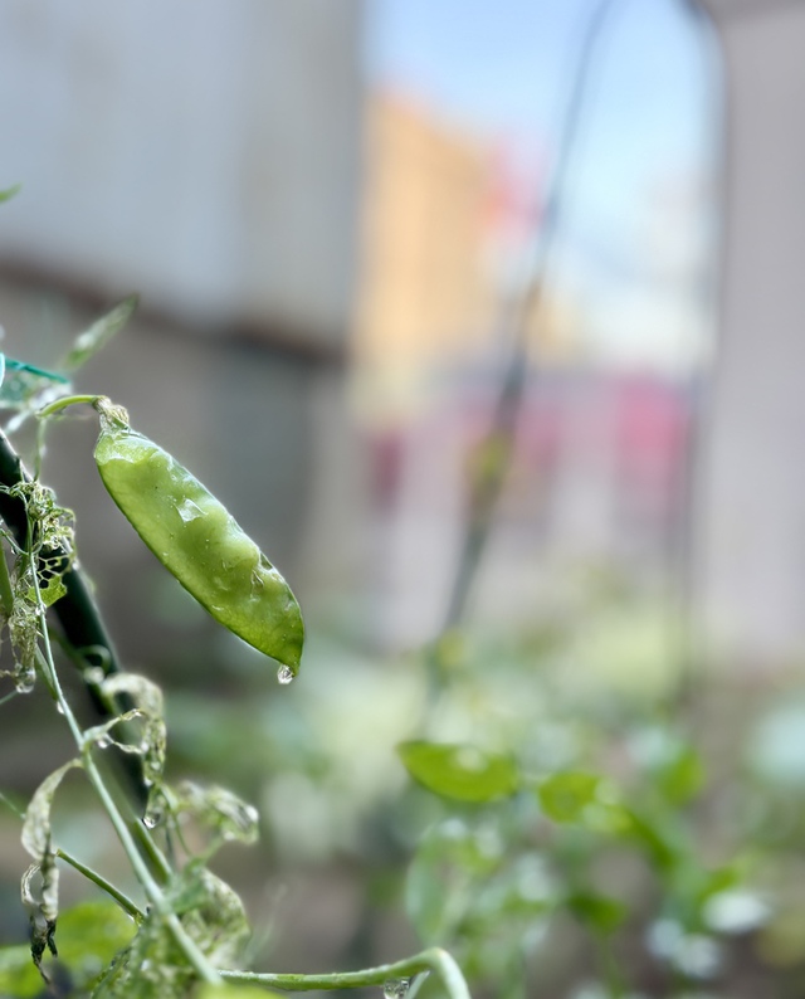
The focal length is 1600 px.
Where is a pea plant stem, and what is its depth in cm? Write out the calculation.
Location: (116, 814)
Opposite edges: (33, 576), (203, 980)
Apparent span = sqrt((203 - 33)^2 + (980 - 576)^2) = 438 px
Real span ≈ 9.5 cm
Depth = focal length * real span / apparent span = 1600 * 9.5 / 438 = 34.7 cm
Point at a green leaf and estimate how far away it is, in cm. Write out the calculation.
Location: (460, 770)
Opposite edges: (400, 756), (518, 784)
Apparent span = sqrt((518 - 400)^2 + (784 - 756)^2) = 121 px
Real span ≈ 4.1 cm
Depth = focal length * real span / apparent span = 1600 * 4.1 / 121 = 54.2 cm
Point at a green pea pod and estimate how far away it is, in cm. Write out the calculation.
Location: (200, 541)
Opposite edges: (97, 403), (298, 667)
Apparent span = sqrt((298 - 97)^2 + (667 - 403)^2) = 332 px
Real span ≈ 7.5 cm
Depth = focal length * real span / apparent span = 1600 * 7.5 / 332 = 36.1 cm
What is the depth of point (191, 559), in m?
0.36
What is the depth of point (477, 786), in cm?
54.5
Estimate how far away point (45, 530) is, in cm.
36.1
